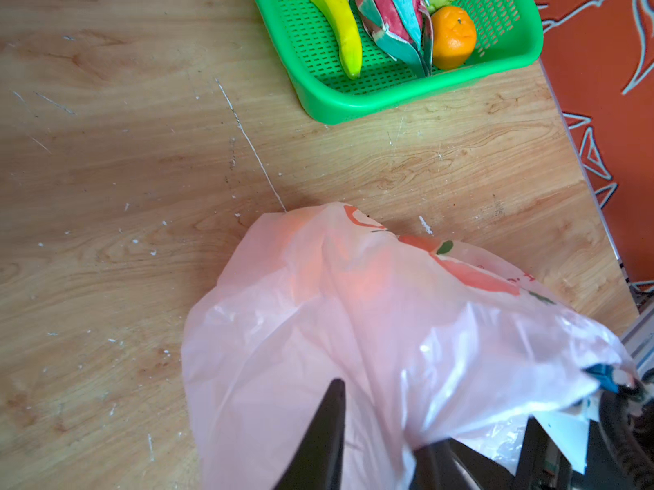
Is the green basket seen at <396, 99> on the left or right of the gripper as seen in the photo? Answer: right
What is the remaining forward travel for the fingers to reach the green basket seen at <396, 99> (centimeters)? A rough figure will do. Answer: approximately 24 centimetres
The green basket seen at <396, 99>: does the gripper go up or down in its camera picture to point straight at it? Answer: up
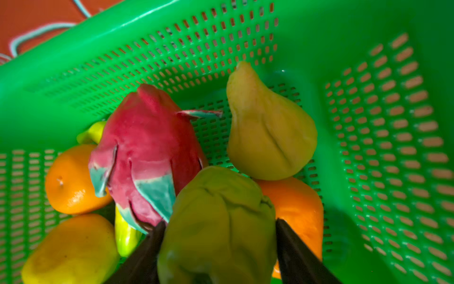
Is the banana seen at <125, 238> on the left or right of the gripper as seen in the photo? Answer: left
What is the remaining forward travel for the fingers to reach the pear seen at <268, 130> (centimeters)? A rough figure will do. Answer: approximately 4 centimetres
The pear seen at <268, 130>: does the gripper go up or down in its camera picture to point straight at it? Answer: up
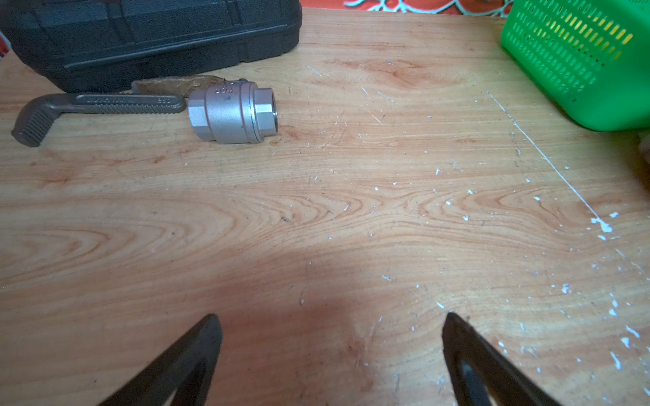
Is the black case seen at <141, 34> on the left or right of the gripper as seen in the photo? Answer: left
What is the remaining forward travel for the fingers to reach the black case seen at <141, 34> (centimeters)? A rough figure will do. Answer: approximately 18 centimetres
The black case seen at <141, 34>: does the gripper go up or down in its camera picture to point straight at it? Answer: up
